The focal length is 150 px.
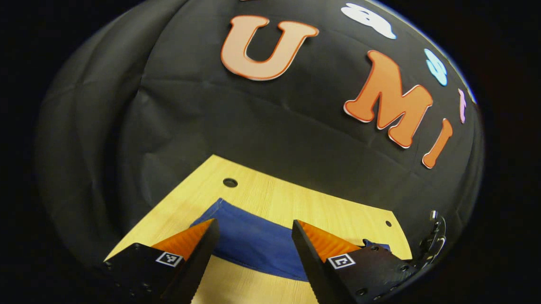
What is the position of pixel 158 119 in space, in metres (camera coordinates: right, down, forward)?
(-0.422, -0.149, 0.452)

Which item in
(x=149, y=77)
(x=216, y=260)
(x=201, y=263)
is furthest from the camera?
(x=149, y=77)

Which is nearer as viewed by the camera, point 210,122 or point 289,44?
point 289,44

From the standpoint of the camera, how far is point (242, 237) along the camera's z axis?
32.9 cm

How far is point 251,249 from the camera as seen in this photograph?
298 millimetres

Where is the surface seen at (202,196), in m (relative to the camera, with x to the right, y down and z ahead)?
(-0.212, 0.158, 0.421)

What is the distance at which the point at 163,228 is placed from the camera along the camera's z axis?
0.251 metres

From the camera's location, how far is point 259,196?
0.523m

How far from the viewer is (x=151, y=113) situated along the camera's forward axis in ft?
1.392

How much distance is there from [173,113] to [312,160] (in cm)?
58.2

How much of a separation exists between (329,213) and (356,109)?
1.543 feet

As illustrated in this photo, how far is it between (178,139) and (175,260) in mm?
590

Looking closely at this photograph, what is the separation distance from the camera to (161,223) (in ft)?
0.856

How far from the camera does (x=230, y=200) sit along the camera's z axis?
17.68 inches

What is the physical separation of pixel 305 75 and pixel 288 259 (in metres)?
0.600

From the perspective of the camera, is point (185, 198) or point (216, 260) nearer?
point (216, 260)

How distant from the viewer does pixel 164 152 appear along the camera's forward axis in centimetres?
52.5

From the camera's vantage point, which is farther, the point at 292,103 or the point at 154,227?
the point at 292,103

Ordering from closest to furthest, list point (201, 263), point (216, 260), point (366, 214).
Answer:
point (201, 263) < point (216, 260) < point (366, 214)

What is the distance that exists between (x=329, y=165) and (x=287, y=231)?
34.8 centimetres

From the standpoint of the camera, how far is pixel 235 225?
36.1 cm

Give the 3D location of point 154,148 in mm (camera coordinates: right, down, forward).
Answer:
(-481, -24, 495)

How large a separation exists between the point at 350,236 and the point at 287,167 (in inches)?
16.78
